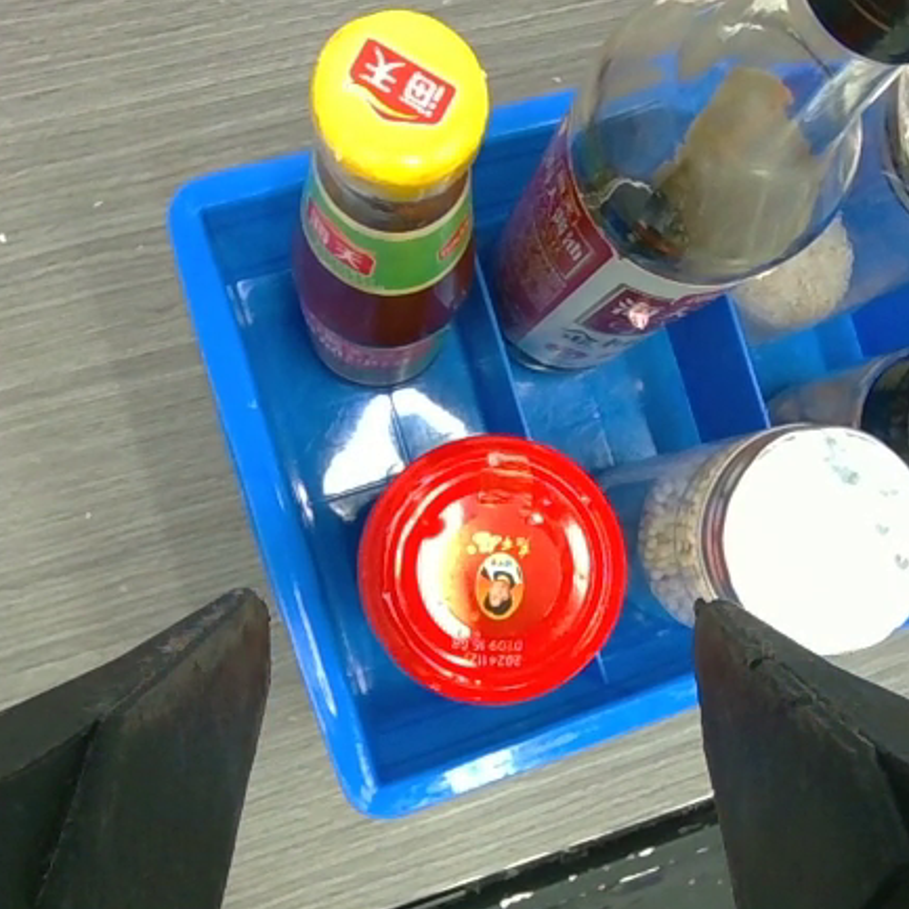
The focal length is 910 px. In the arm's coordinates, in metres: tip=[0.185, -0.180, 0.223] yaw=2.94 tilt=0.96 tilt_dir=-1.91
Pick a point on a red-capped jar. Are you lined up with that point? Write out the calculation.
Red-capped jar: at (490, 551)
Where the gripper would land, going straight down: (427, 599)
Error right in the image ≈ 0.015 m
Error up in the image ≈ 0.011 m
Image right, in the arm's axes = (cos(yaw), sin(yaw)) = (cos(2.94), sin(2.94)) = (-0.980, 0.200)
Image up, in the arm's axes = (-sin(yaw), cos(yaw)) = (-0.200, -0.980)
Move = error right * image right + error up * image up = 0.015 * (-0.980, 0.200) + 0.011 * (-0.200, -0.980) = (-0.017, -0.008) m
Goal = tip + move = (0.185, -0.180) + (-0.017, -0.008) = (0.168, -0.188) m
Distance to move = sqrt((-0.017)^2 + (-0.008)^2) = 0.019 m
Lined up (within 0.02 m)? 0.019 < 0.02, so yes
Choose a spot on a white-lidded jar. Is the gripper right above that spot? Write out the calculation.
White-lidded jar: at (773, 519)
Where the gripper would land, going straight down: (427, 599)
Error right in the image ≈ 0.081 m
Error up in the image ≈ 0.019 m
Image right, in the arm's axes = (cos(yaw), sin(yaw)) = (cos(2.94), sin(2.94)) = (-0.980, 0.200)
Image up, in the arm's axes = (-sin(yaw), cos(yaw)) = (-0.200, -0.980)
Move = error right * image right + error up * image up = 0.081 * (-0.980, 0.200) + 0.019 * (-0.200, -0.980) = (-0.083, -0.002) m
Goal = tip + move = (0.185, -0.180) + (-0.083, -0.002) = (0.102, -0.182) m
Distance to move = sqrt((-0.083)^2 + (-0.002)^2) = 0.083 m
Lined up (within 0.02 m)? 0.083 >= 0.02, so no
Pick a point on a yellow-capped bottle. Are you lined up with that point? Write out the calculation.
Yellow-capped bottle: at (397, 95)
Where the gripper would land, going straight down: (427, 599)
Error right in the image ≈ -0.013 m
Error up in the image ≈ 0.092 m
Image right, in the arm's axes = (cos(yaw), sin(yaw)) = (cos(2.94), sin(2.94)) = (-0.980, 0.200)
Image up, in the arm's axes = (-sin(yaw), cos(yaw)) = (-0.200, -0.980)
Move = error right * image right + error up * image up = -0.013 * (-0.980, 0.200) + 0.092 * (-0.200, -0.980) = (-0.006, -0.093) m
Goal = tip + move = (0.185, -0.180) + (-0.006, -0.093) = (0.179, -0.273) m
Distance to move = sqrt((-0.006)^2 + (-0.093)^2) = 0.093 m
Lined up (within 0.02 m)? 0.093 >= 0.02, so no
